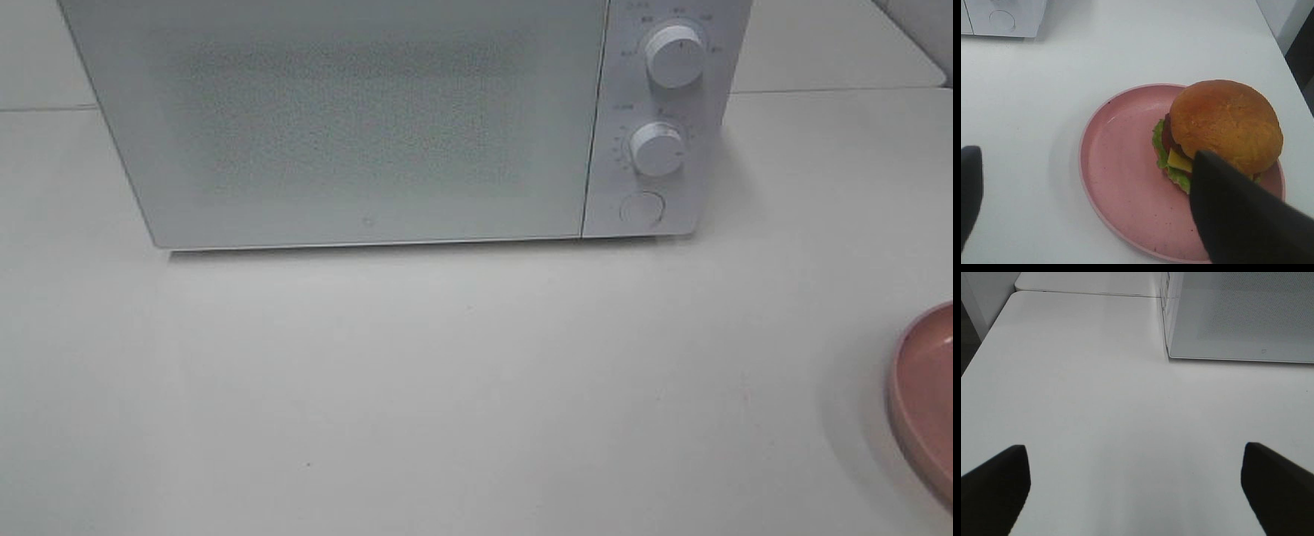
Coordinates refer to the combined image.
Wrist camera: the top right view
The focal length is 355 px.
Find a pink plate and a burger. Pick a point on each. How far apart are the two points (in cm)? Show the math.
Pink plate: at (1126, 164), depth ≈ 37.9 cm
Burger: at (1226, 125), depth ≈ 30.8 cm
Offset in the image plane ≈ 9.4 cm
Depth offset = 37.9 − 30.8 = 7.1 cm
Distance = √(offset in the image plane² + depth offset²) = √(9.4² + 7.1²) = 11.8 cm
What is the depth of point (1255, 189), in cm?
9.4
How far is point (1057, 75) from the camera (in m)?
0.472
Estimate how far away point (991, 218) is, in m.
0.344
